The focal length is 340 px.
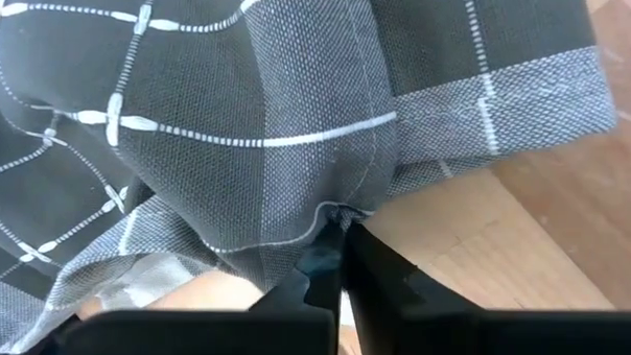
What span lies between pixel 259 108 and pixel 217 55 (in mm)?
17

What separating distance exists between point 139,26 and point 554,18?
0.10 meters

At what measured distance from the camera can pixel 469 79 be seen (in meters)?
0.08

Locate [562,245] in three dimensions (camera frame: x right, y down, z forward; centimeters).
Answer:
(6.6, 1.8, 8.9)

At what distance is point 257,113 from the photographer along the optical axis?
0.08 meters

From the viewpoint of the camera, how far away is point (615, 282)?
0.09 m

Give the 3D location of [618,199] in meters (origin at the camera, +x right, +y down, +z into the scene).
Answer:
(0.074, 0.005, 0.082)

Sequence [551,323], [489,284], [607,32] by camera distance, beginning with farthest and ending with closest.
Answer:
[489,284]
[607,32]
[551,323]

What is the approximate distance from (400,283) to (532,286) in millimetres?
53

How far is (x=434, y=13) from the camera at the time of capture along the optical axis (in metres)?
0.08

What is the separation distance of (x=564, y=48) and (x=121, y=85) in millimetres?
102

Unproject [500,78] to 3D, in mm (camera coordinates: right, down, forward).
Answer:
(42, -23, 77)

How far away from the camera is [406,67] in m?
0.08

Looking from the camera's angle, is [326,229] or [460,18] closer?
[460,18]

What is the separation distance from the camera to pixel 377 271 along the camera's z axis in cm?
7.5

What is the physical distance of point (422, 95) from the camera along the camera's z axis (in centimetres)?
8.3

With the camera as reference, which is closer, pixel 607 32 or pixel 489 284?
pixel 607 32

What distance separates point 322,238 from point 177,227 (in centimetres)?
4.3

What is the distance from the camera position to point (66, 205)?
118 millimetres

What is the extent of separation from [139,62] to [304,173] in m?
0.05

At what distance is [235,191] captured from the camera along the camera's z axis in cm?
8.5

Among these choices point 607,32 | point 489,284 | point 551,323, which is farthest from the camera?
point 489,284
